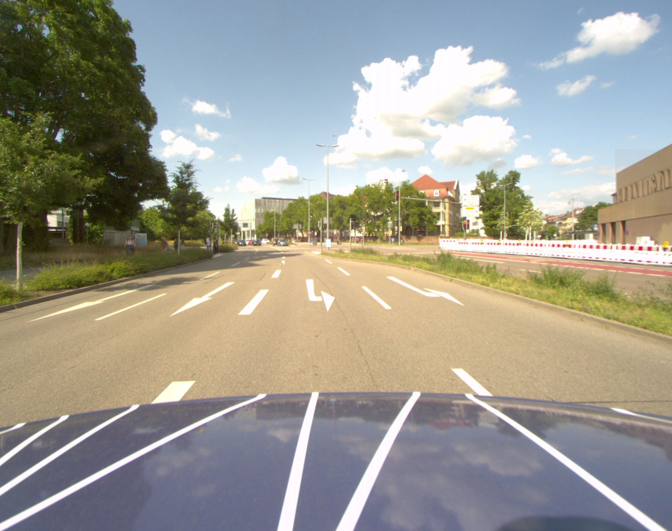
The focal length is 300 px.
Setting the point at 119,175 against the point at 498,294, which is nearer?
the point at 498,294

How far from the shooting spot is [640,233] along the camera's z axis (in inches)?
1023

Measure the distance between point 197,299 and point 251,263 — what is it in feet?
38.4

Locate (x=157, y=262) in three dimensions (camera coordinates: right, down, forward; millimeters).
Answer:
(-9253, -142, 14907)

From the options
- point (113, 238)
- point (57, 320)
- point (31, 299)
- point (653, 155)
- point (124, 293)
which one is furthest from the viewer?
point (113, 238)

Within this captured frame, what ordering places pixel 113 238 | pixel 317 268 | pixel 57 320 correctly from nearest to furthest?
pixel 57 320, pixel 317 268, pixel 113 238

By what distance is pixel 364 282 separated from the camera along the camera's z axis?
36.2 ft

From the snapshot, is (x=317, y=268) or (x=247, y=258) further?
(x=247, y=258)

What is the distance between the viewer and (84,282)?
9.70 meters

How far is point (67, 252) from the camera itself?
22.2 metres

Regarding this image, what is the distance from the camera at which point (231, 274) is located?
14.5m

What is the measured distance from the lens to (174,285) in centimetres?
1121

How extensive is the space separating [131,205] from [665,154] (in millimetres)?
37868

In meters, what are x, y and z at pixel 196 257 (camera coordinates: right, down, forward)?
(-9.84, -0.56, 20.43)

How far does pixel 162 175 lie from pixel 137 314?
58.5 ft

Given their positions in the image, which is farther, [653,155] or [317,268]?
[653,155]

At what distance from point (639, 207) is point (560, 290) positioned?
85.2ft

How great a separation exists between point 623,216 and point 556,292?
2943cm

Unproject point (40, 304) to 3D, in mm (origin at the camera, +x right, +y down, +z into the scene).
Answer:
(-8128, 1065, 7770)

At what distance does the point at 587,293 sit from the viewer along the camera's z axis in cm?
704

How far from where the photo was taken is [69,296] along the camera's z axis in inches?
346

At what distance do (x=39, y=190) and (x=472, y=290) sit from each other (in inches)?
487

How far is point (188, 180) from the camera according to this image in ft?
62.2
